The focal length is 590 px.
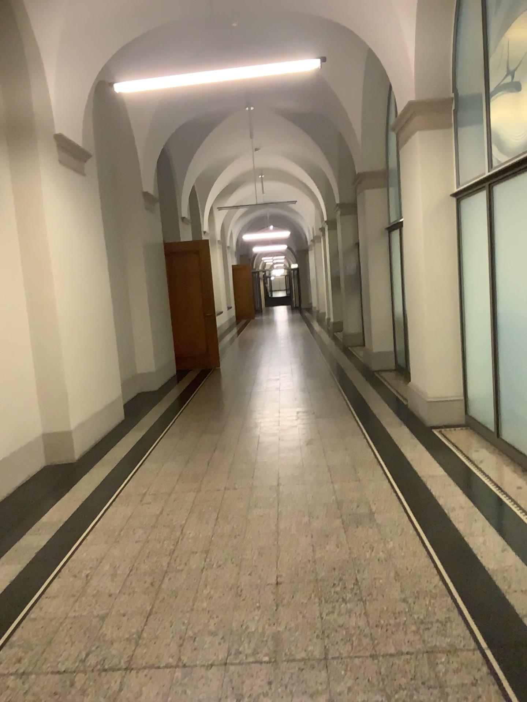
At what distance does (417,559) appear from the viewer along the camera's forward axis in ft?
10.0

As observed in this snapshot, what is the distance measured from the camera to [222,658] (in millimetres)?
2389

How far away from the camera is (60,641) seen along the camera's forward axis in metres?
2.57

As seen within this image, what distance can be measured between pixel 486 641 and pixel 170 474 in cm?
292

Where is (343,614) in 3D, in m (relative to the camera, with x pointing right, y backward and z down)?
(0.35, -2.62, 1.19)

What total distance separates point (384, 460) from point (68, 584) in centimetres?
262

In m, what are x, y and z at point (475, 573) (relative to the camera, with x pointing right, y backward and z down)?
(1.04, -2.88, 1.10)

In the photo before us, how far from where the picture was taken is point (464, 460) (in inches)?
181

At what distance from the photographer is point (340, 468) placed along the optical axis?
4633 mm

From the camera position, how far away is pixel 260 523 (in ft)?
12.1

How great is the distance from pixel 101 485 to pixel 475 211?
3.77 m

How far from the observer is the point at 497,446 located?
192 inches

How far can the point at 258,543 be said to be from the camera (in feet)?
11.2

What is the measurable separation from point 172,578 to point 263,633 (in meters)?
0.72

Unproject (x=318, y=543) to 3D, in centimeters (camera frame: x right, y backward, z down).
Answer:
(31, -336, 111)

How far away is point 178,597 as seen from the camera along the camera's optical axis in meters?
2.87
